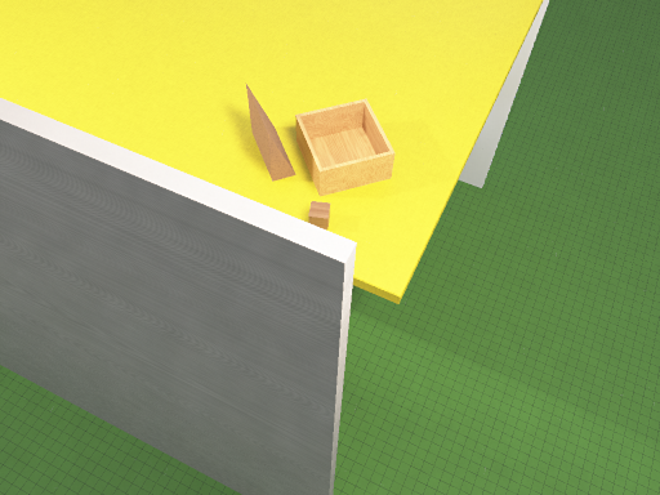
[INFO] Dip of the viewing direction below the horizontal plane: 57°
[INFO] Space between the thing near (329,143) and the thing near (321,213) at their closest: 3.9 centimeters
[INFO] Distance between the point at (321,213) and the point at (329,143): 20.3 centimeters
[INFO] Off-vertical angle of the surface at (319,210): 88°
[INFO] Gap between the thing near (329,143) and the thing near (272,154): 2.7 centimeters
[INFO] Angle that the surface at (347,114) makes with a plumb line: 0°
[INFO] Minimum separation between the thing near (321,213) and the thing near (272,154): 9.6 centimeters
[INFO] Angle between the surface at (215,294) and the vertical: 0°
